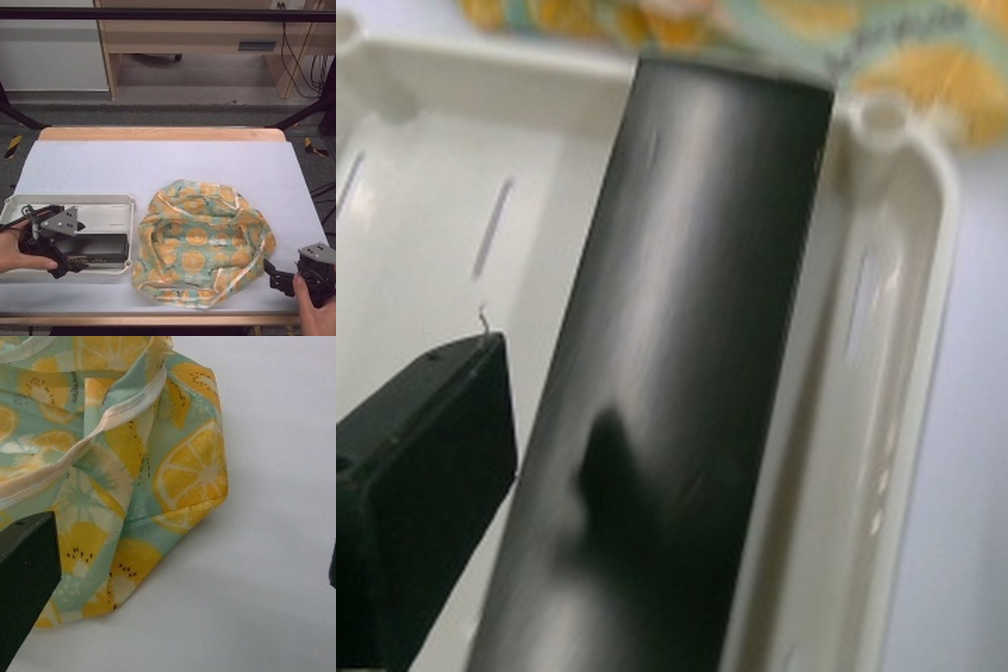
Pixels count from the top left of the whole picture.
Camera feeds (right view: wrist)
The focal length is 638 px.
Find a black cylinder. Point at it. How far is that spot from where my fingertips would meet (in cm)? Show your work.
Where the fingertips would meet: at (769, 362), depth ≈ 11.2 cm
Black cylinder: at (678, 356), depth ≈ 13.4 cm
Forward = object depth − fingertip depth = 13.4 − 11.2 = 2.2 cm
Right of the fingertips ≈ -1.7 cm
Down from the fingertips ≈ 0.0 cm
Total distance = √(forward² + right² + down²) = √(2.2² + (-1.7)² + 0.0²) = 2.8 cm
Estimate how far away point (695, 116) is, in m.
0.14
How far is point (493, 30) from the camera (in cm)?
22.5
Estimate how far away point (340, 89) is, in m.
0.20
